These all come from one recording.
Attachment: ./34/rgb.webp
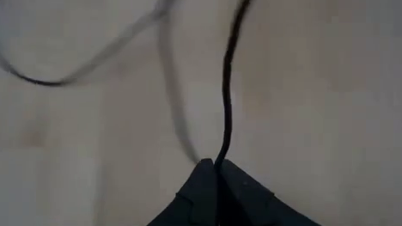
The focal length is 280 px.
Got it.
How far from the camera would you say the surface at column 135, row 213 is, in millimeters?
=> 148 mm.
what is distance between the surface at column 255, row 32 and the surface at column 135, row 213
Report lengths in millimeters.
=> 124 mm.
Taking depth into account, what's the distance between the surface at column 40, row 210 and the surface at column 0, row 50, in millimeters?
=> 134 mm.
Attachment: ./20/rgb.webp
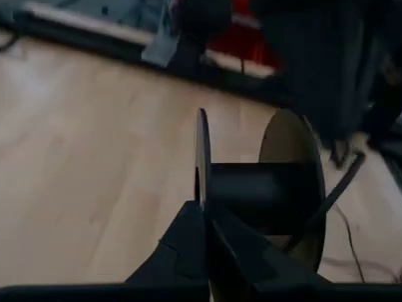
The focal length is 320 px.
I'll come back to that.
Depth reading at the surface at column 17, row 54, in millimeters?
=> 516 mm.
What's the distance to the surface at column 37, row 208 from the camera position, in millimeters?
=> 299 mm.
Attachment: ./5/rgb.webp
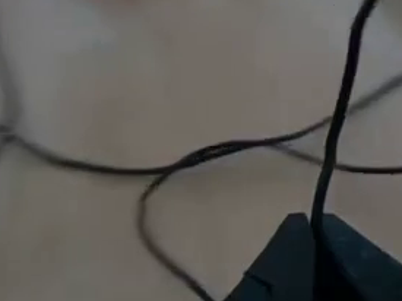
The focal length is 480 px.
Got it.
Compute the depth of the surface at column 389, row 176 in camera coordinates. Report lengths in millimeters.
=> 170 mm.
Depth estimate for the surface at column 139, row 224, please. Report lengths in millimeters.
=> 163 mm.
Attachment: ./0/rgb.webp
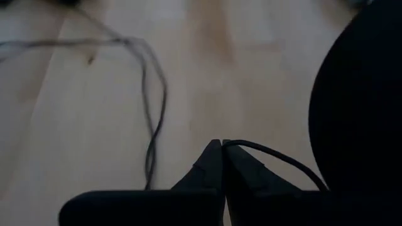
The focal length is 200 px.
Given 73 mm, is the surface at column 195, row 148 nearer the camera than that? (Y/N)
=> N.
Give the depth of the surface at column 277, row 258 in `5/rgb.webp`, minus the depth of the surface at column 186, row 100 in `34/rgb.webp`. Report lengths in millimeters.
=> -83 mm.
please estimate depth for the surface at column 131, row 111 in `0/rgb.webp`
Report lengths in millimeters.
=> 169 mm.
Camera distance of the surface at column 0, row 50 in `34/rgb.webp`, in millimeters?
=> 213 mm.
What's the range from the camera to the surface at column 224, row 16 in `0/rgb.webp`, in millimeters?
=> 217 mm.
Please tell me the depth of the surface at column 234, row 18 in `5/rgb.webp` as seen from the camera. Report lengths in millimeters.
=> 232 mm.
